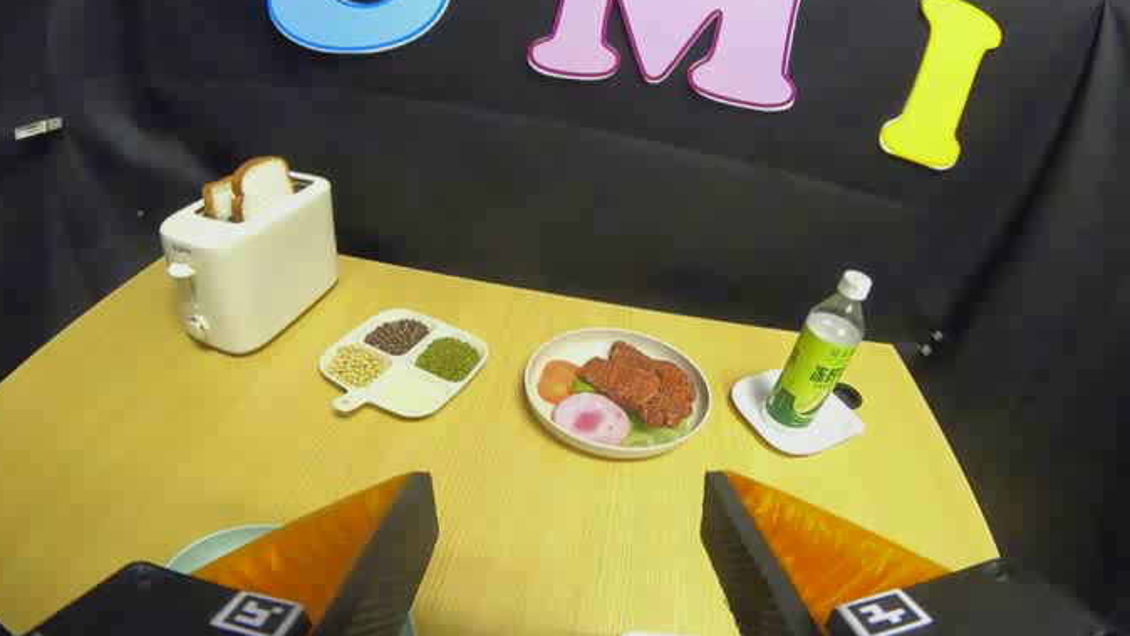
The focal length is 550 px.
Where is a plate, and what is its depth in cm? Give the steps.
Position in the image: (585, 343)
Endpoints: (525, 393), (710, 393)
Span in the image = 710 - 525 = 185 px
True span ≈ 19.9 cm
Distance = focal length · true span / span in the image = 550 · 19.9 / 185 = 59.2 cm
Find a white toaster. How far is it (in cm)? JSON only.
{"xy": [250, 271], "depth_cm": 51.8}
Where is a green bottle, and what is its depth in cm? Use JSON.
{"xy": [830, 338], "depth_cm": 47.1}
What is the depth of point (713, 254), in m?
0.746
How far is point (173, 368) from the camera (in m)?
0.500
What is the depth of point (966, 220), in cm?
68.5
